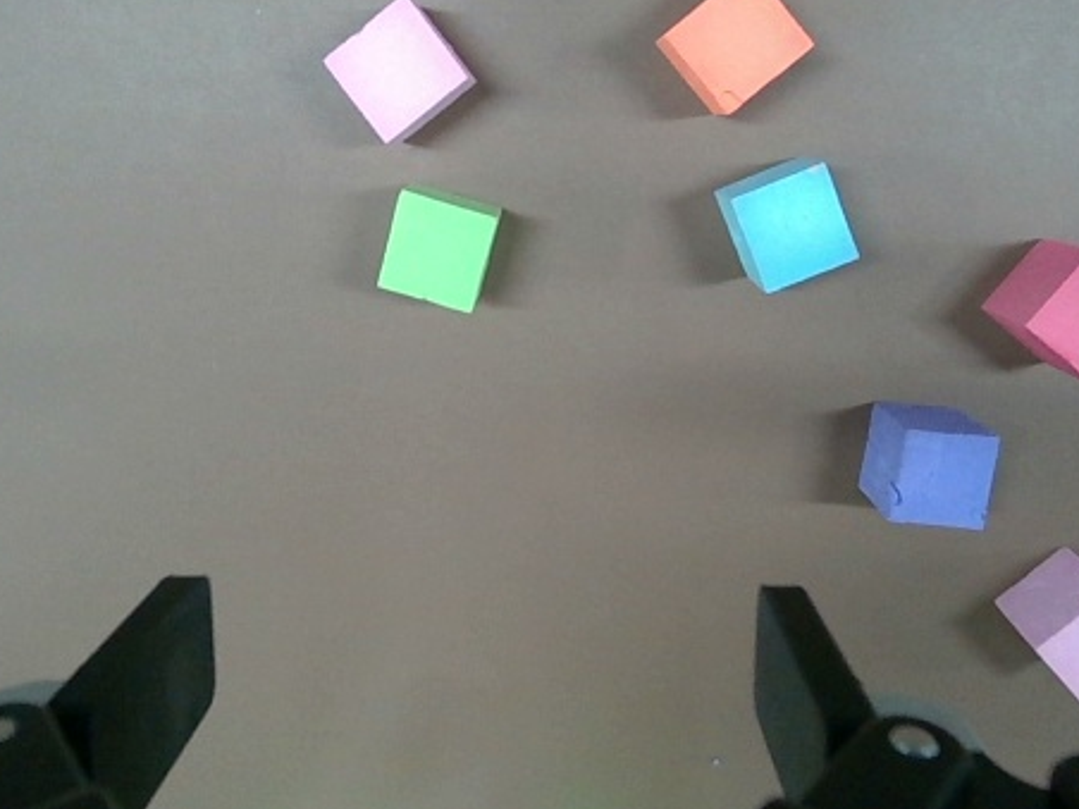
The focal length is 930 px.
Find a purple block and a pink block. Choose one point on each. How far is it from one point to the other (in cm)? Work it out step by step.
Purple block: at (927, 468), depth ~ 57.0 cm
Pink block: at (402, 75), depth ~ 54.0 cm
Offset across the image ~ 39.8 cm
Depth offset = 57.0 - 54.0 = 3.0 cm
Distance = sqrt(offset across the image**2 + depth offset**2) = sqrt(39.8**2 + 3.0**2) = 39.9 cm
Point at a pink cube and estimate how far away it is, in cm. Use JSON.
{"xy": [1065, 301], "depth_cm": 55.1}
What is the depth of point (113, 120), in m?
0.598
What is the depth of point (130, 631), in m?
0.129
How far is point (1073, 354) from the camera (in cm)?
55.7
